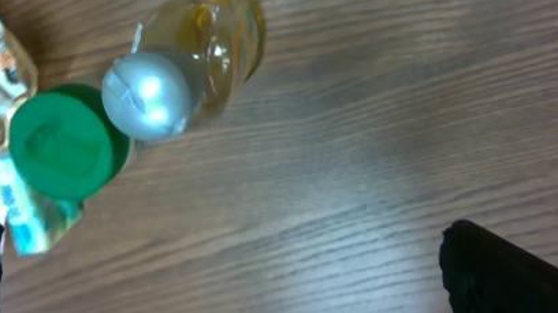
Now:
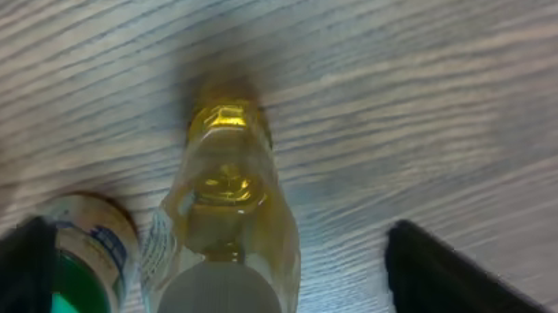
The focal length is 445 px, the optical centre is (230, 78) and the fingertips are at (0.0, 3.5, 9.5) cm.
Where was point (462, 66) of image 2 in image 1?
out of view
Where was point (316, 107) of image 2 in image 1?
[304, 0]
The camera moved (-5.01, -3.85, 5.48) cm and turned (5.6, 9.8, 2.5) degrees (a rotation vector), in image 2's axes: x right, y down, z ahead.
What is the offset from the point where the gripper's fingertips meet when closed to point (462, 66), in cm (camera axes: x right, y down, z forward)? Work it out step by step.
Match in image 1: out of view, so can't triangulate
Estimated depth: about 23.7 cm
Right of the camera: about 12.5 cm
Down from the camera: about -0.7 cm
Offset = (right, down, depth) - fingertips = (12.5, -0.7, 23.7) - (0.0, 3.5, 9.5) = (12.5, -4.2, 14.2) cm
Between the fingers? no
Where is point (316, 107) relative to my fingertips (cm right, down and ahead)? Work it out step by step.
Match in image 1: (304, 0)
Lens distortion: small
Without the rotation = (304, 0) rotated by (-5.6, -9.8, -2.5) degrees = (224, 44)
Disparity in x = 224 - 316 = -92 px
Pixels from centre = 224 - 230 = -6 px
Depth = (focal length * move right - pixels from centre * move ahead) / disparity = (445 * (-5.01) - (-6) * 5.48) / (-92) = (-2229.45 - (-32.88)) / (-92) = -2196.57 / (-92) = 23.9 cm
Right of the camera = (x - centre x) * depth / focal length = (316 - 230) * 23.9 / 445 = 4.6 cm
Down from the camera = (y - centre y) * depth / focal length = (107 - 78) * 23.9 / 445 = 1.6 cm
Offset = (right, down, depth) - fingertips = (4.6, 1.6, 23.9) - (0.0, 3.5, 9.5) = (4.6, -1.9, 14.4) cm
Between the fingers? no
